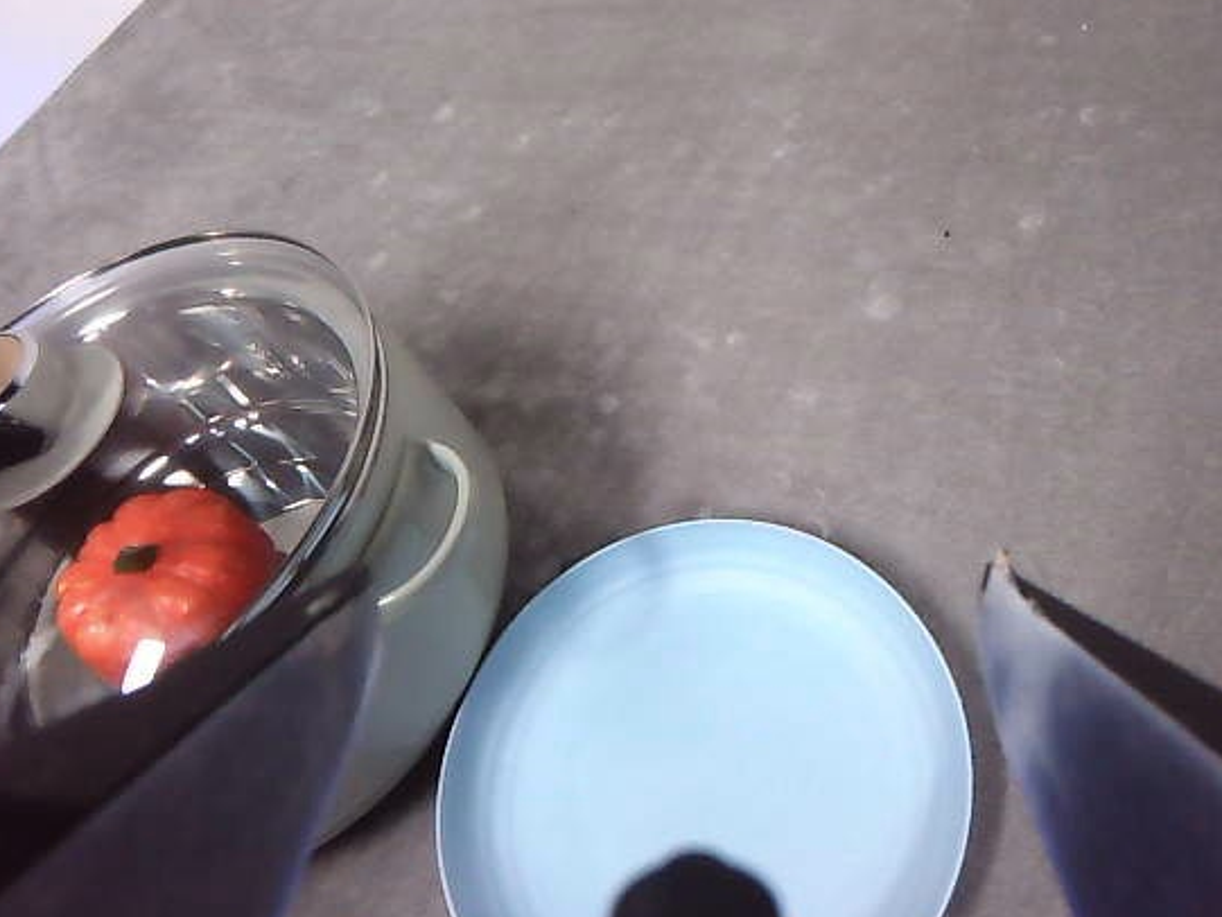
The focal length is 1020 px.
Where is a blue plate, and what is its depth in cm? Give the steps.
Position in the image: (719, 690)
Edges: (455, 729), (965, 729)
Apparent span = 965 − 455 = 510 px
True span ≈ 19.6 cm
Distance from the camera = focal length × true span ÷ apparent span = 1020 × 19.6 ÷ 510 = 39.2 cm
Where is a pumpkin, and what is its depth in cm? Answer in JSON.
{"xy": [168, 572], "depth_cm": 38.4}
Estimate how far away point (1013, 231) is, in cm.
51.5
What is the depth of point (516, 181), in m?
0.649
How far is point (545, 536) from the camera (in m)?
0.480
